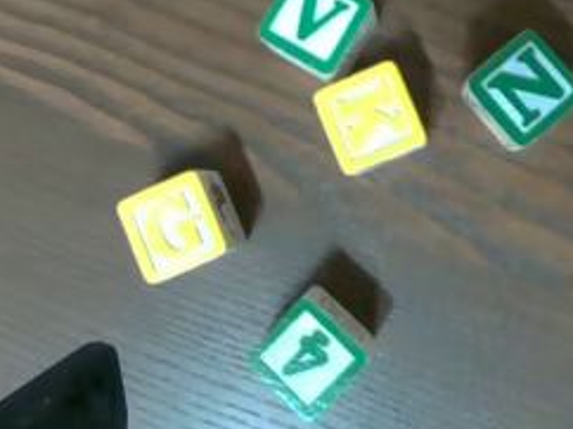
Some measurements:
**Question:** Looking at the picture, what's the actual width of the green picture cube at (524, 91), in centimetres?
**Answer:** 3.3

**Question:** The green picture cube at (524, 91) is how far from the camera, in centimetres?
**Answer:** 25.5

